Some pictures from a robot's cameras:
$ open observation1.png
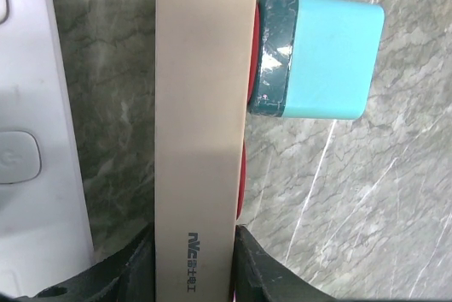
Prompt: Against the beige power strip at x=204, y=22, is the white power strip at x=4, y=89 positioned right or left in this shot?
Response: left

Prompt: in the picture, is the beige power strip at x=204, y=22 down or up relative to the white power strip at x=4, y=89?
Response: up

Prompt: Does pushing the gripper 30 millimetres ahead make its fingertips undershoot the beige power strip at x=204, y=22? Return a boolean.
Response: false

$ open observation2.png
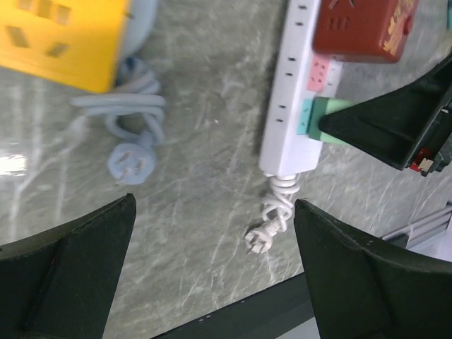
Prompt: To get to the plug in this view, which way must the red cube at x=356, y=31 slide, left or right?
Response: left

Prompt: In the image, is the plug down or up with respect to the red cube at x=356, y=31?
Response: down

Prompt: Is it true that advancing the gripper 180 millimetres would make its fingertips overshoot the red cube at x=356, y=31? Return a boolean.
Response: true

